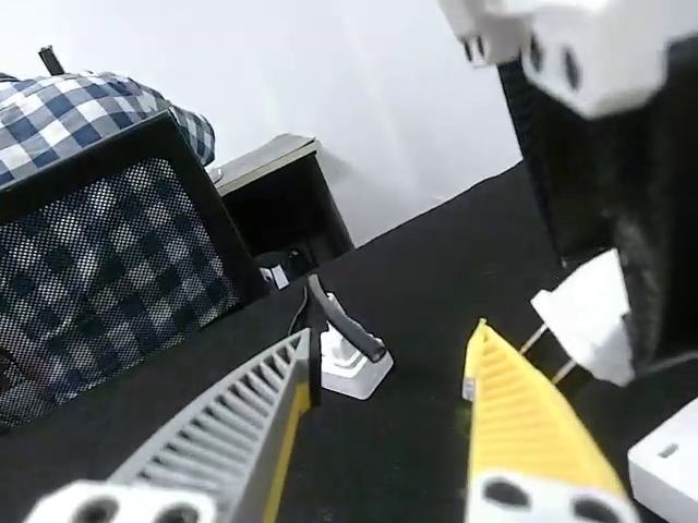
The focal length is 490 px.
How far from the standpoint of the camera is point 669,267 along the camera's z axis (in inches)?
3.04

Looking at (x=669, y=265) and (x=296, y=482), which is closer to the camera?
(x=669, y=265)

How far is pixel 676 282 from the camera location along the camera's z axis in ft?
0.258

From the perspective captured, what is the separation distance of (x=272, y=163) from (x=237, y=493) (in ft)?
4.517

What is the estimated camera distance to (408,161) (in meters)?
1.622

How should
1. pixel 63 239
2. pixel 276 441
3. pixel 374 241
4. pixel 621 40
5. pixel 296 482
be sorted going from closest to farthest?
pixel 621 40, pixel 276 441, pixel 296 482, pixel 374 241, pixel 63 239

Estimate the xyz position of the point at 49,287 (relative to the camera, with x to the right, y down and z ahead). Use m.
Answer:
(-0.312, 0.034, 0.540)

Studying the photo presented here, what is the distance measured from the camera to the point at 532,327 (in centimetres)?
26.2

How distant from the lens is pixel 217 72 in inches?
60.24

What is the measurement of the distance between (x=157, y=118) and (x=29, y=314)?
256 millimetres

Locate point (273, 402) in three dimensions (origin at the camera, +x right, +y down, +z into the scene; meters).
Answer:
(-0.013, 0.029, 0.100)

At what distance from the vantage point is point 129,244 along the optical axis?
1.827 ft

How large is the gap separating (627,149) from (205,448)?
0.273 ft

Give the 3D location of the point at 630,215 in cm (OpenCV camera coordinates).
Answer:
(4.8, -0.7, 8.1)

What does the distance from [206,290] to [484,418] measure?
551mm

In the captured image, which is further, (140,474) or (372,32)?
(372,32)

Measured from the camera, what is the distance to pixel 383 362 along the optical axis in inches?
10.41

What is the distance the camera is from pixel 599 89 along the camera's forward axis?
2.51 inches

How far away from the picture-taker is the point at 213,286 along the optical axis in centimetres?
61.9

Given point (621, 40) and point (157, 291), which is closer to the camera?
point (621, 40)

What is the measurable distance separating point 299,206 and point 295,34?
1.689 ft

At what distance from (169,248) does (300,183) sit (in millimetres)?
982

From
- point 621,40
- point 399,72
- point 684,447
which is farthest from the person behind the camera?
point 399,72
